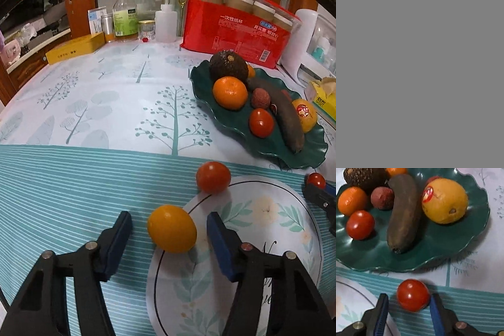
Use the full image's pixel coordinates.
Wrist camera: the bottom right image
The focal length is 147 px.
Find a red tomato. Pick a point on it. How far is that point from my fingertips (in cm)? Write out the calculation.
Where the fingertips would meet: pixel (410, 299), depth ≈ 12.9 cm
Red tomato: pixel (413, 295), depth ≈ 11.1 cm
Ahead = object depth - fingertip depth = 11.1 - 12.9 = -1.8 cm
Right of the fingertips ≈ 0.2 cm
Down from the fingertips ≈ -0.9 cm
Straight-line distance = √(ahead² + right² + down²) = √((-1.8)² + 0.2² + (-0.9)²) = 2.0 cm
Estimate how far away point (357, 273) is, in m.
0.15
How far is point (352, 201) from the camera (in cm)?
17.9
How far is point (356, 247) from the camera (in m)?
0.16
